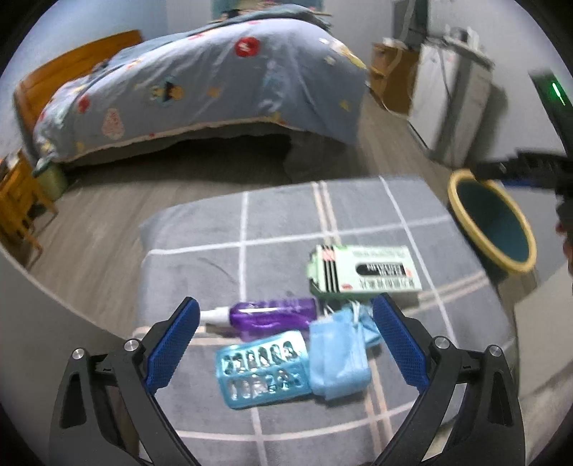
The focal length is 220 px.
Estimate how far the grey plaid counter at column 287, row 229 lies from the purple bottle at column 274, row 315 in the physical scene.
roughly 13.8 centimeters
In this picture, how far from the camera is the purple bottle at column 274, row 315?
21.3 centimeters, roughly.
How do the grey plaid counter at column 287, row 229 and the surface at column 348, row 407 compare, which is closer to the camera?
The surface at column 348, row 407 is nearer.
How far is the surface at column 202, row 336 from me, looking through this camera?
Looks like 22.2 centimeters.
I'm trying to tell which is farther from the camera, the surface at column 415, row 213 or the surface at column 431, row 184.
The surface at column 431, row 184 is further away.
